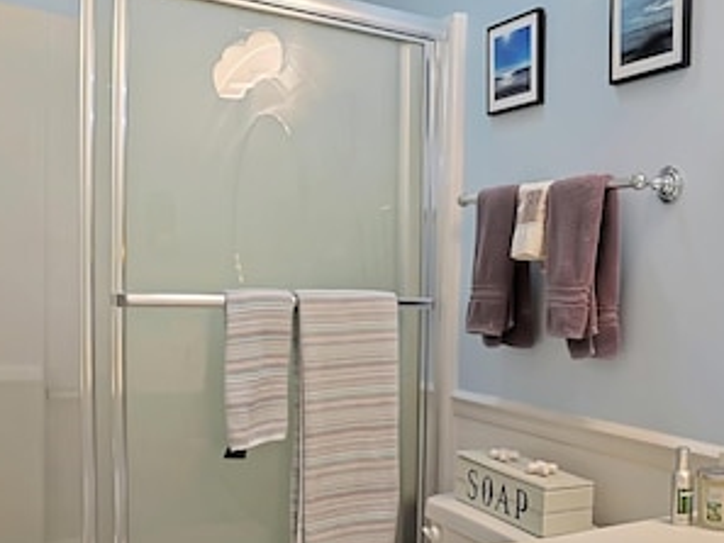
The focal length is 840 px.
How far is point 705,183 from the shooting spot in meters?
1.40

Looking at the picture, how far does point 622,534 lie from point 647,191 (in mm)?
639

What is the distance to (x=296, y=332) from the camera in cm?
195

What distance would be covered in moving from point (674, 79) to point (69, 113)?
1564 mm

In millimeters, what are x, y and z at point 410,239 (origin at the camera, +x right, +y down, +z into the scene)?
(129, -81, 2164)

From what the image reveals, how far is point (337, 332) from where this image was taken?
1.97 m

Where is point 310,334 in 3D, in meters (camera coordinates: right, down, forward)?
(-0.11, 0.14, 1.94)

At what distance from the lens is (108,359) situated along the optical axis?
1881 mm

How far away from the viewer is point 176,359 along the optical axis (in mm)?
1933

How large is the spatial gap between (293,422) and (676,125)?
107 centimetres

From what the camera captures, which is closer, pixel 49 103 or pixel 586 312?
pixel 586 312

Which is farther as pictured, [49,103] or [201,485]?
[49,103]

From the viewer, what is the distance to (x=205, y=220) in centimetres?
194

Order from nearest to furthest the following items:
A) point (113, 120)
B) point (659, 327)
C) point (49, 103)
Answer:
1. point (659, 327)
2. point (113, 120)
3. point (49, 103)

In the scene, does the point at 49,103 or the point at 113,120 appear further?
the point at 49,103

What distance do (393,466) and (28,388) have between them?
0.97m

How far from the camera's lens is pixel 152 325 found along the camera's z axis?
1903mm

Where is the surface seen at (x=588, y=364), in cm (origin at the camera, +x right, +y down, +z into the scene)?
(46, 19, 165)

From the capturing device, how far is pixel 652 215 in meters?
1.51

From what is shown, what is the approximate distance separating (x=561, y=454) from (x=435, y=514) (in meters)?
0.30

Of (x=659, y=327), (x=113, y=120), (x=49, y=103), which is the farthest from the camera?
(x=49, y=103)

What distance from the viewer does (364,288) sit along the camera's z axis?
81.9 inches

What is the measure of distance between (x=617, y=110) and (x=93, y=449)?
1.30 m
